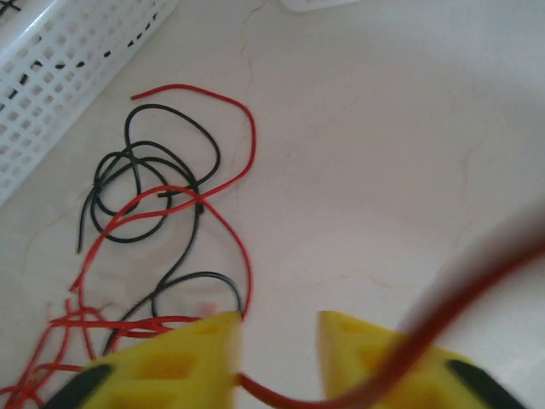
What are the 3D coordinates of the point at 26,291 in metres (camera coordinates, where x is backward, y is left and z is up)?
(-0.234, 0.174, -0.062)

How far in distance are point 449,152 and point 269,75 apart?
14.9 cm

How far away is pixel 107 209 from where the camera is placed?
246 mm

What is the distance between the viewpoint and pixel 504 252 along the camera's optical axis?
0.22 m

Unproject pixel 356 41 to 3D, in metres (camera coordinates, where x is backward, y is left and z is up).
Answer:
(-0.272, -0.068, 0.133)

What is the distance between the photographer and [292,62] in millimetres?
270

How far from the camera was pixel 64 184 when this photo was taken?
0.832ft

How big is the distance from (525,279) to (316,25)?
0.24 m

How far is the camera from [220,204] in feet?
0.79

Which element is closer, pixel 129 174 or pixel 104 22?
pixel 104 22

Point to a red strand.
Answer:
[281,396]

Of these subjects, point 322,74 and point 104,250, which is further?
point 322,74

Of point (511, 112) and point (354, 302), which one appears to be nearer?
point (354, 302)

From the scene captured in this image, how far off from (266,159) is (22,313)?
20.2 centimetres

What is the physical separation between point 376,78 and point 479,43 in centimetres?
8.8

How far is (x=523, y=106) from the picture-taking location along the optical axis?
0.813 ft

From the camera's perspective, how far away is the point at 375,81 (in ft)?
0.86

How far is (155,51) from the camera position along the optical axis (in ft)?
0.92
